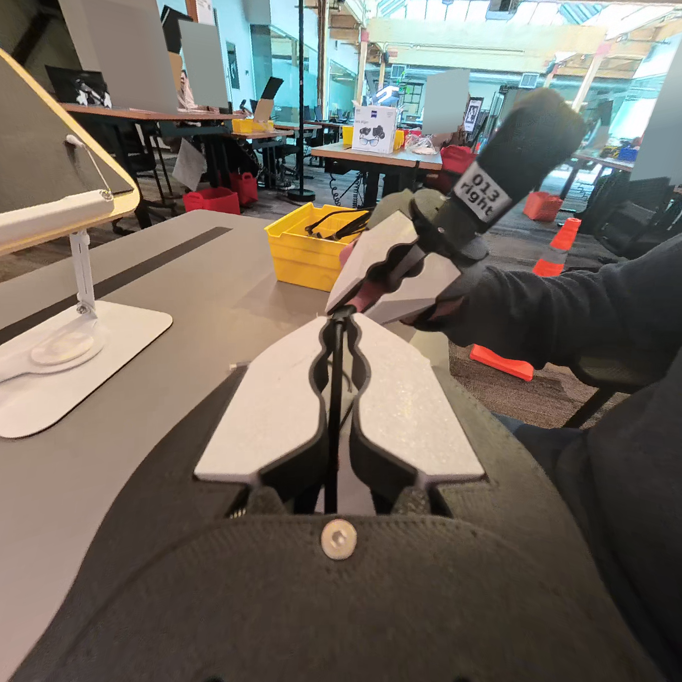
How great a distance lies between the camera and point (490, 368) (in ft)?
4.827

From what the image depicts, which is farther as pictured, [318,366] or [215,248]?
[215,248]

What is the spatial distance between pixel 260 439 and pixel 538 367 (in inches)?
16.38

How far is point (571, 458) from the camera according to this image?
0.279m

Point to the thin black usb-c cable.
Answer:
(334, 406)

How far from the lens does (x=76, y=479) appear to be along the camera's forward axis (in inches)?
10.07

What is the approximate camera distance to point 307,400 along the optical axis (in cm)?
8.2

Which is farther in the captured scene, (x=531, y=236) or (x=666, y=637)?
(x=531, y=236)

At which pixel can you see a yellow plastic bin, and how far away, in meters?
(306, 254), 0.504 meters

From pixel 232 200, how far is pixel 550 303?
3.029 meters

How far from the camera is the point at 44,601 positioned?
0.194 m

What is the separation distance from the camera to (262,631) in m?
0.040

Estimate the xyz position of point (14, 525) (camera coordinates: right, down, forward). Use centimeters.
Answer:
(-25.8, 14.6, 22.6)

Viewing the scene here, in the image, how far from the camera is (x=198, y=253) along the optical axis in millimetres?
646

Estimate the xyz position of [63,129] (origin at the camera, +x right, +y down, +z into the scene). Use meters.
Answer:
(-0.332, -0.253, 0.342)

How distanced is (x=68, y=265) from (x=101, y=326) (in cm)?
26.7

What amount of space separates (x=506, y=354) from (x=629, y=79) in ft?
26.226

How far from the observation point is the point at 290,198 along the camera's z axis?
376.5 centimetres

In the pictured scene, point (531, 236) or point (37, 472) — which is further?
point (531, 236)
